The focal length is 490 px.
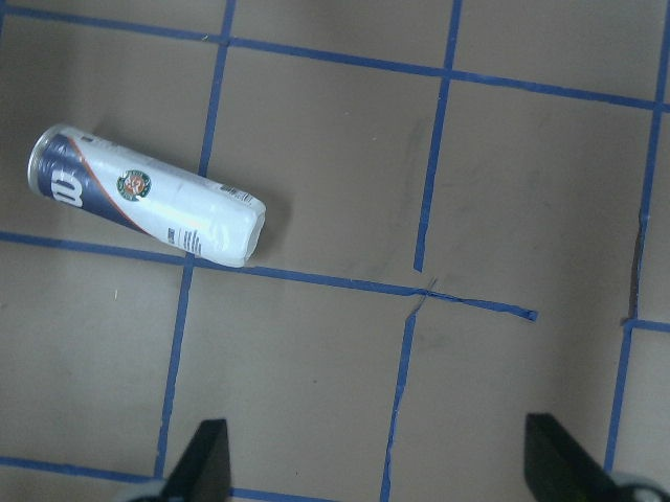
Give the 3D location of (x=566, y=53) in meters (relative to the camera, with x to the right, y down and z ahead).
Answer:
(0.250, -0.216, 0.526)

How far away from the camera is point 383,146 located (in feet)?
1.716

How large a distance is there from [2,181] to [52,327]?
0.543 ft

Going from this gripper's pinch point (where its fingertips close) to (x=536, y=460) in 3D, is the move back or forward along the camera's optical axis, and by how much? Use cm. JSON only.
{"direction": "back", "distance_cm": 2.3}

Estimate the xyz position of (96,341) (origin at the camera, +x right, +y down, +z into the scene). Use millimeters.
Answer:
(-255, 94, 517)

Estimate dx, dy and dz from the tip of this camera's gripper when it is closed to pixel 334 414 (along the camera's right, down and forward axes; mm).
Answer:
(-14, 116, 361)

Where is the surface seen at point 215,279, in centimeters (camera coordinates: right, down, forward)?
(-13.0, 2.9, 52.0)

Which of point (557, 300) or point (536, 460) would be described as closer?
point (536, 460)

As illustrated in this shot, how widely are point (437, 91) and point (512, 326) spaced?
26.7 cm

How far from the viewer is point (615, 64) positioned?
20.73 inches

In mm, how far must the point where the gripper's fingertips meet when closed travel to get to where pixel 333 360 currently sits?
366

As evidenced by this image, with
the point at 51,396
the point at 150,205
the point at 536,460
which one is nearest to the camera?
the point at 536,460

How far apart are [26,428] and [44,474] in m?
0.053

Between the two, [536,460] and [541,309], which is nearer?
[536,460]

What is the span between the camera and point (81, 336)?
51.7cm

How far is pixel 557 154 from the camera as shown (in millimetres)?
526

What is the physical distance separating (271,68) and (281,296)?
0.804 ft

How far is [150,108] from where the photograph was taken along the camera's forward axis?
20.45 inches

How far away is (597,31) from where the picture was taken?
1.726 ft

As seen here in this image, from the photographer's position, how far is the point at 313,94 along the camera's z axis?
522mm

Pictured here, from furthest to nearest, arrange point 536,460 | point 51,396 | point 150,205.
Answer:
1. point 51,396
2. point 150,205
3. point 536,460

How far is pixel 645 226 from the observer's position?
0.527 meters

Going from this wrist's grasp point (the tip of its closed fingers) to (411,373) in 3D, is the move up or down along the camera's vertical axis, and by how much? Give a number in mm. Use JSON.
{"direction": "down", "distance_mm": 72}

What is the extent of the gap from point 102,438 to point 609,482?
53.2 centimetres

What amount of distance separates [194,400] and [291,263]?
180 millimetres

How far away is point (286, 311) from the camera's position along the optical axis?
0.521 meters
